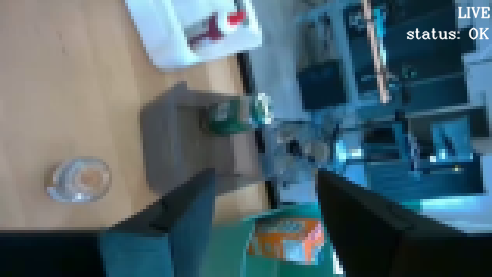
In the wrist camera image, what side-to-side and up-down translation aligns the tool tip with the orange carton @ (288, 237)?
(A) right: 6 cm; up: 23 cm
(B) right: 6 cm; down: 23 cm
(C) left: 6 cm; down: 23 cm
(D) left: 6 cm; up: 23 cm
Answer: B
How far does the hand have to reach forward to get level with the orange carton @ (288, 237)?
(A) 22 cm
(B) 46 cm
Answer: A
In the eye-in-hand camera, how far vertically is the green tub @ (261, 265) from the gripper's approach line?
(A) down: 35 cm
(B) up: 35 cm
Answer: A
